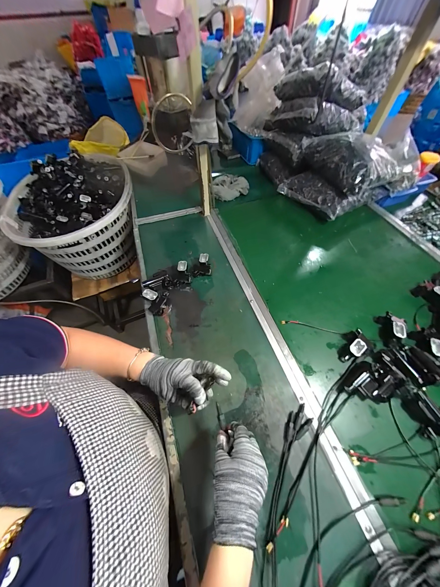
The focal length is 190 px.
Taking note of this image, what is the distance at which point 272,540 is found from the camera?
12.00 inches

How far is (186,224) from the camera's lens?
2.429 feet

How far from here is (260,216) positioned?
32.93 inches

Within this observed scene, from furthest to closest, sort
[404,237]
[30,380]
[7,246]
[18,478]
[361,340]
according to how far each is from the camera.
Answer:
[7,246] → [404,237] → [361,340] → [30,380] → [18,478]

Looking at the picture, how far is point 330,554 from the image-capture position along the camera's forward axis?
30.5 centimetres

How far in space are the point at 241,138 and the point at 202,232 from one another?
26.39 inches

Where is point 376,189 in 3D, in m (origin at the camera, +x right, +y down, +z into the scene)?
(0.610, -0.406, 0.753)

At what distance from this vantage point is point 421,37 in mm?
562

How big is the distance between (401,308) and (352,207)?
0.432 m

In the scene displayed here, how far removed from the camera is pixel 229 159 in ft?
3.538

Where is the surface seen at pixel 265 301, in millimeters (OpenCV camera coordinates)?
(130, 24, 559)

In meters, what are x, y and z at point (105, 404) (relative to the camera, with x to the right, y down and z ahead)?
(-0.141, 0.136, 0.239)

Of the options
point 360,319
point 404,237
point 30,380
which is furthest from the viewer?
point 404,237

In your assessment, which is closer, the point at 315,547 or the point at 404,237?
the point at 315,547

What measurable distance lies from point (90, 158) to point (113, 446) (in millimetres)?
1314

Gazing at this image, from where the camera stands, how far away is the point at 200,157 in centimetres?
60.0

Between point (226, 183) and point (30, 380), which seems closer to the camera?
point (30, 380)

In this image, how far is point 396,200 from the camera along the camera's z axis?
2.639 feet

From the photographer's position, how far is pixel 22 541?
5.31 inches

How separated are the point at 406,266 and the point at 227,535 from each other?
820mm

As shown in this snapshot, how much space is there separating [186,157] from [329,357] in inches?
46.48

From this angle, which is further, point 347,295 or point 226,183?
point 226,183

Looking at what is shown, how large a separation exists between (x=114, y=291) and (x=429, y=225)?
1.585 metres
